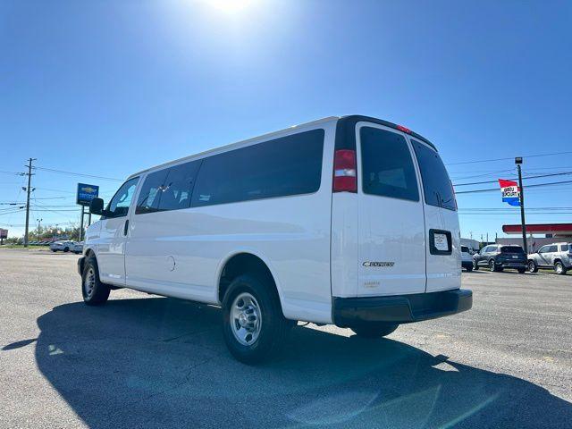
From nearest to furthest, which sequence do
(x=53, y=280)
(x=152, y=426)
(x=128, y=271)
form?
(x=152, y=426), (x=128, y=271), (x=53, y=280)

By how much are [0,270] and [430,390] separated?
56.3 feet

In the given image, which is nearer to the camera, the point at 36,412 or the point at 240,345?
the point at 36,412

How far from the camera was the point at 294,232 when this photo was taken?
387 centimetres

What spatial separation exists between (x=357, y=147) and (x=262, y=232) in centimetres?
127

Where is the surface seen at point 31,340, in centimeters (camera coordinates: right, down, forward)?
(-315, 155, 514)

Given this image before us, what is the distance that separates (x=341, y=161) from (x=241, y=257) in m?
1.62

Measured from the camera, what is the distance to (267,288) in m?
4.14

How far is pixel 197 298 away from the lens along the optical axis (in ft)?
16.7

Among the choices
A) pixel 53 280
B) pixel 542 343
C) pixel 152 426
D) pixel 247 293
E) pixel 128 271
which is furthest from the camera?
pixel 53 280

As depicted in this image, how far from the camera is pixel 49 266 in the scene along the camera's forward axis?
61.6 feet

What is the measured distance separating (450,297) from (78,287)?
978cm

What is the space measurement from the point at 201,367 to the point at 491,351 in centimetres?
333

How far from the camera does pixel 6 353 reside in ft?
15.0

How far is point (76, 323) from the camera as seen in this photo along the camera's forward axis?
6.14 m

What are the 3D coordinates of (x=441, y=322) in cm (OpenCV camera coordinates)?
(254, 176, 677)

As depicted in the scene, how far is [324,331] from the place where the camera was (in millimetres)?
5957

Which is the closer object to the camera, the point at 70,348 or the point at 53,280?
the point at 70,348

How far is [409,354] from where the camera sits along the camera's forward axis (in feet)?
15.5

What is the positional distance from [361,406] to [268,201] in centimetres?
206

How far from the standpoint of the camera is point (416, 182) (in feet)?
14.1

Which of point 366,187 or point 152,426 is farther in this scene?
point 366,187

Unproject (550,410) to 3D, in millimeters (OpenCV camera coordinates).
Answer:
(2026, 1500, 3174)
